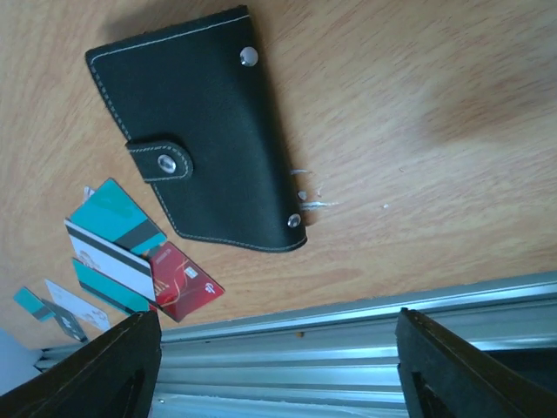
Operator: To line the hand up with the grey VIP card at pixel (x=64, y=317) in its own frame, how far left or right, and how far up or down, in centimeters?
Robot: To line the gripper up with the grey VIP card at pixel (x=64, y=317) in its own frame, it should move 27.3 centimeters to the left and 24.5 centimeters down.
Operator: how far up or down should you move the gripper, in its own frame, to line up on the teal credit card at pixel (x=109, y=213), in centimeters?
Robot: The TCP, moving up or down in the tool frame to center on the teal credit card at pixel (x=109, y=213), needs to go 3.8 centimeters down.
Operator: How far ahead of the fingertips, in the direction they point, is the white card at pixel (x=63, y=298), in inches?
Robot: To be level with the white card at pixel (x=63, y=298), the gripper must still advance 9.2 inches.
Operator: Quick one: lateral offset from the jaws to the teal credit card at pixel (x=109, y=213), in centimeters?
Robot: With respect to the gripper tips, the lateral displacement of the teal credit card at pixel (x=109, y=213) is 12.0 centimeters to the left.
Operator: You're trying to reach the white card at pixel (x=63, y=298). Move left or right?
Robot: Compared with the jaws, the white card at pixel (x=63, y=298) is off to the left.
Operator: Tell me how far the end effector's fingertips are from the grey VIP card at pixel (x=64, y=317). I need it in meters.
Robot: The Euclidean distance from the gripper fingertips to the grey VIP card at pixel (x=64, y=317) is 0.447 meters.
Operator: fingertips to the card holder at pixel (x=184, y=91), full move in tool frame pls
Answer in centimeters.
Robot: The hand-frame displacement from the fingertips to the card holder at pixel (x=184, y=91) is 3.7 centimeters to the left, 5.4 centimeters up and 6.9 centimeters forward.
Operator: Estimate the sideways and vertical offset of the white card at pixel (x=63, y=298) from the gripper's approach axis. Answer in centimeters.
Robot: Aligning the claw with the white card at pixel (x=63, y=298) in gripper coordinates takes 25.0 centimeters to the left and 19.5 centimeters down.
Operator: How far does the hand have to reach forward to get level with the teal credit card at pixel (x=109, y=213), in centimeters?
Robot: Along the tool axis, the teal credit card at pixel (x=109, y=213) sits beyond the tool tip by 14.3 centimeters.
